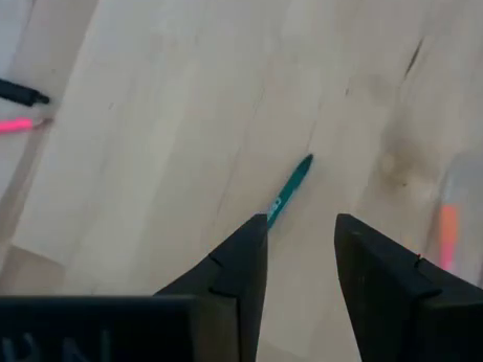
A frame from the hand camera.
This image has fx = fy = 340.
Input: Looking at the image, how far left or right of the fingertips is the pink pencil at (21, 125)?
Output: 200 mm to the left
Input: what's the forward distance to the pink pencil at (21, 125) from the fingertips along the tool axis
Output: 157 mm
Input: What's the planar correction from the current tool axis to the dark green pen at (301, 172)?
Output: 12 mm to the right and 25 mm down
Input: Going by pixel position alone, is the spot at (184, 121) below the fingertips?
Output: No
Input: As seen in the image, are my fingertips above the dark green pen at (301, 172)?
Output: No
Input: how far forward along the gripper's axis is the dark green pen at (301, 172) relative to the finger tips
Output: 134 mm
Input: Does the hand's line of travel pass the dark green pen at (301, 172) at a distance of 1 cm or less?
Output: No
